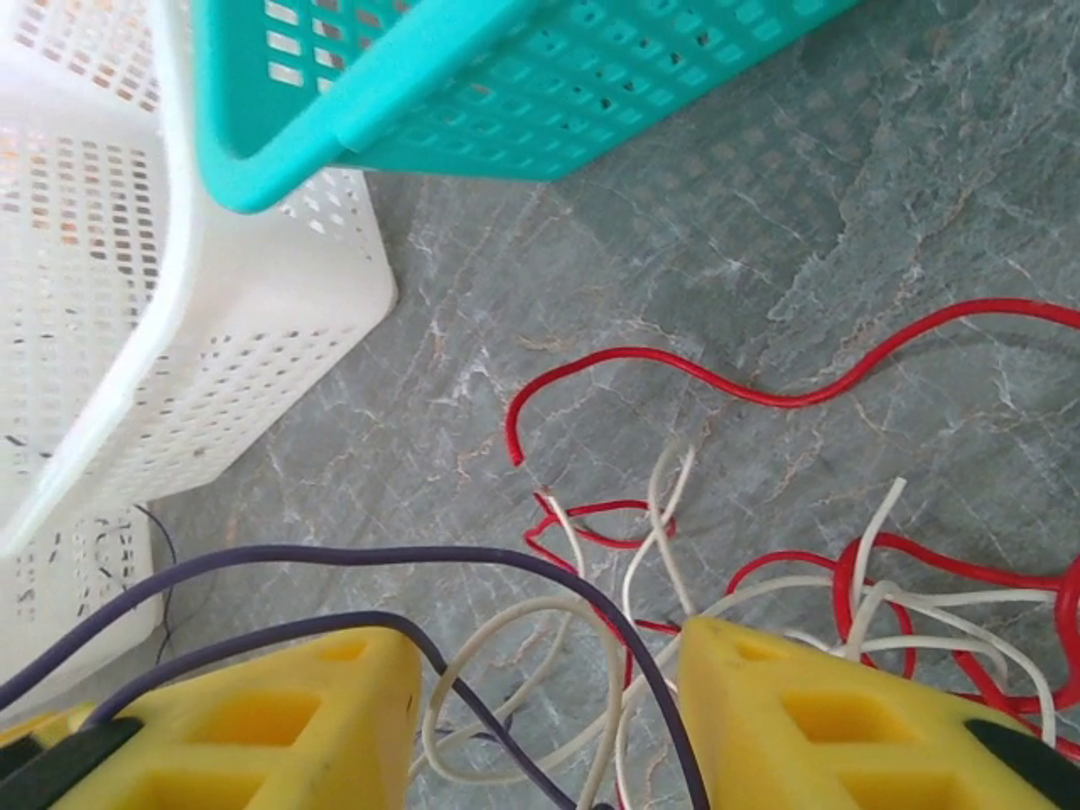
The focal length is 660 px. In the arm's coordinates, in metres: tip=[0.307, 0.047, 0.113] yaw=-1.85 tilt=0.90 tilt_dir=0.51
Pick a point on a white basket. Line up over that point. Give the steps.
White basket: pixel (242, 307)
Going straight down, the gripper lands at: (810, 574)
Offset right in the picture ≈ -0.149 m
Offset up in the picture ≈ 0.080 m
Picture right, in the arm's axes = (cos(yaw), sin(yaw)) = (cos(-1.85), sin(-1.85)) = (-0.276, -0.961)
Picture up, in the arm's axes = (-sin(yaw), cos(yaw)) = (0.961, -0.276)
Move = offset right × picture right + offset up × picture up = -0.149 × (-0.276, -0.961) + 0.080 × (0.961, -0.276) = (0.118, 0.121) m
Target = tip + move = (0.307, 0.047) + (0.118, 0.121) = (0.425, 0.168) m
Distance to move = √(0.118² + 0.121²) = 0.169 m
Lined up to begin with (within 0.02 m)? 0.169 ≥ 0.02, so no
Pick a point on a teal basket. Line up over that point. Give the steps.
Teal basket: pixel (478, 88)
Going straight down, the gripper lands at: (810, 574)
Offset right in the picture ≈ -0.039 m
Offset up in the picture ≈ 0.112 m
Picture right, in the arm's axes = (cos(yaw), sin(yaw)) = (cos(-1.85), sin(-1.85)) = (-0.276, -0.961)
Picture up, in the arm's axes = (-sin(yaw), cos(yaw)) = (0.961, -0.276)
Move = offset right × picture right + offset up × picture up = -0.039 × (-0.276, -0.961) + 0.112 × (0.961, -0.276) = (0.118, 0.007) m
Target = tip + move = (0.307, 0.047) + (0.118, 0.007) = (0.425, 0.054) m
Distance to move = √(0.118² + 0.007²) = 0.118 m
Lined up to begin with (within 0.02 m)? 0.118 ≥ 0.02, so no
